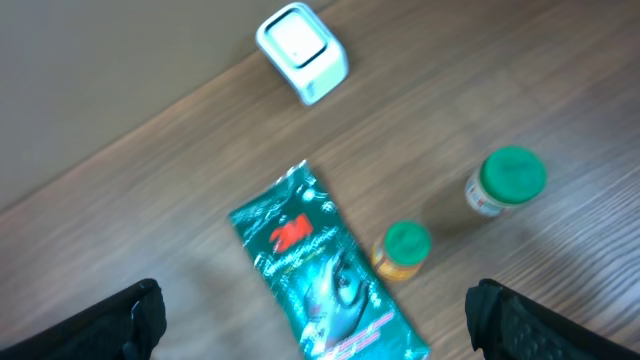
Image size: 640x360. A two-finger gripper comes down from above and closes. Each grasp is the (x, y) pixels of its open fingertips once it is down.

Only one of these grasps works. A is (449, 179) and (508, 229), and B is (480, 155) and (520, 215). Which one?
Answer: B

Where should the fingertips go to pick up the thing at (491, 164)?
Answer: [[477, 157], [532, 208]]

